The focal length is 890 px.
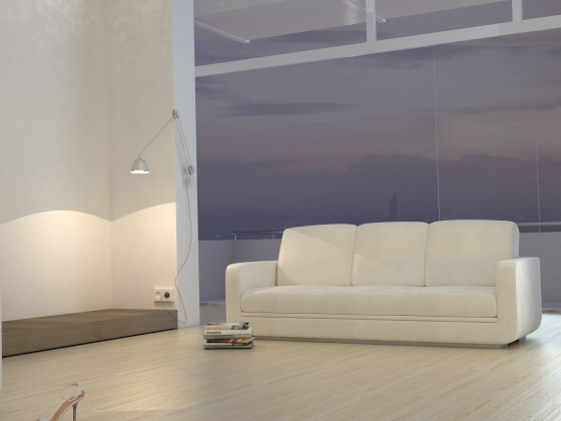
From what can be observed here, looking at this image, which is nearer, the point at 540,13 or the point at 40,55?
the point at 40,55

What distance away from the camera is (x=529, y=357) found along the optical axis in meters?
5.41

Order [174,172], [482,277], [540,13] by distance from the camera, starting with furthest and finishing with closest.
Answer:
[540,13], [174,172], [482,277]

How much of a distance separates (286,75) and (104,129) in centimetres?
695

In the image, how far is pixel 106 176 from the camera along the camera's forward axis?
7.93 metres

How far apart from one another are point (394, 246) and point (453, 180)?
266 cm

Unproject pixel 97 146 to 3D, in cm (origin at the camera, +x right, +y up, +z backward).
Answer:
(-163, 57, -783)

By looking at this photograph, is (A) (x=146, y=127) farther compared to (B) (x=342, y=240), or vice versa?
(A) (x=146, y=127)

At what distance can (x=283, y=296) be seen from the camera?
21.3 ft

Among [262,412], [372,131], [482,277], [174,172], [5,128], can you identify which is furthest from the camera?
[372,131]

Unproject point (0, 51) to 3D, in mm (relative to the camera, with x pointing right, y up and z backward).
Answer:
(-2181, 1237, -6803)

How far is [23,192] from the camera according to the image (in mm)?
6975

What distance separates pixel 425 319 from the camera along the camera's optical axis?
6.03 meters

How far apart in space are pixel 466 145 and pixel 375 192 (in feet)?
18.5

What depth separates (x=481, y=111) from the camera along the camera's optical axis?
29.8 feet

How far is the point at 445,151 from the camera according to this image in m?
9.25

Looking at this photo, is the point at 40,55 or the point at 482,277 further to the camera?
the point at 40,55

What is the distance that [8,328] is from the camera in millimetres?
6113

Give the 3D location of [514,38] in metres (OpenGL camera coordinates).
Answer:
(2.32, 1.71, -8.96)

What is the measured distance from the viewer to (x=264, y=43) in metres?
14.4

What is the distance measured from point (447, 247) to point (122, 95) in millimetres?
3232

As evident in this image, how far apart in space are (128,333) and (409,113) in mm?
9029

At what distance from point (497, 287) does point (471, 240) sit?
759 mm
